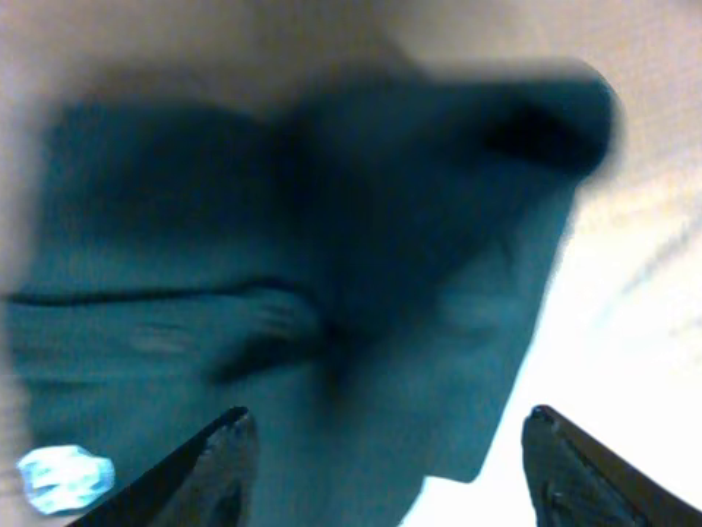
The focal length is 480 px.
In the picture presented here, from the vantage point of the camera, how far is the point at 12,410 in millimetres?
238

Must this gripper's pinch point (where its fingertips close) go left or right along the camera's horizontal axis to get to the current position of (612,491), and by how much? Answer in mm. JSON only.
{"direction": "right", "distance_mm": 26}

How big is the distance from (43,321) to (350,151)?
6.33 inches

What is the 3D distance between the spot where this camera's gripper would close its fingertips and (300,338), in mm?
140

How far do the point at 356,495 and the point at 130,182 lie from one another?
0.187m

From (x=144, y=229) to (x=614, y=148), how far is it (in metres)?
0.226

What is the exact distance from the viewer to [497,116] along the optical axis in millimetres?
215

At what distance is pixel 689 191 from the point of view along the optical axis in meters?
0.227

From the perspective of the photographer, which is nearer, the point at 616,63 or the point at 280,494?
the point at 616,63

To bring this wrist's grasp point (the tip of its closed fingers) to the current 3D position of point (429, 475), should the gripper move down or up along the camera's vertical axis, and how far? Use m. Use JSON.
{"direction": "down", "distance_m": 0.078}

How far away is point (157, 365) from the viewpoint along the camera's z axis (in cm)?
23.3

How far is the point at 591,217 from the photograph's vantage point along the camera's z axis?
229 millimetres

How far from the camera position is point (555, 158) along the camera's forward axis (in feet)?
0.719

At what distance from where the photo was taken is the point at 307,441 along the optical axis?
0.787 ft

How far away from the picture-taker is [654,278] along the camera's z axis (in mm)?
235

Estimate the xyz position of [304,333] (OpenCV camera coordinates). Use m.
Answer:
(-0.021, 0.033, 0.231)

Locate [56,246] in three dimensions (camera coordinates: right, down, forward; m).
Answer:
(-0.131, -0.008, 0.224)

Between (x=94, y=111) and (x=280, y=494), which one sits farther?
(x=280, y=494)

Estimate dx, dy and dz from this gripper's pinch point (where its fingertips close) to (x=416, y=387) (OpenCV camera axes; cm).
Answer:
(2.5, 2.8, 14.0)

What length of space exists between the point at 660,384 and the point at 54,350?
1.011 ft

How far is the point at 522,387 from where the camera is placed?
0.798 feet

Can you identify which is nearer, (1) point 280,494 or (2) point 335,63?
(2) point 335,63

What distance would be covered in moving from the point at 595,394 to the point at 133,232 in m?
0.246

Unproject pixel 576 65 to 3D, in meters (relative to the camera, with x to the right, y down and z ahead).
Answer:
(0.107, -0.094, 0.215)

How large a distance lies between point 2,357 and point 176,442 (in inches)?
3.46
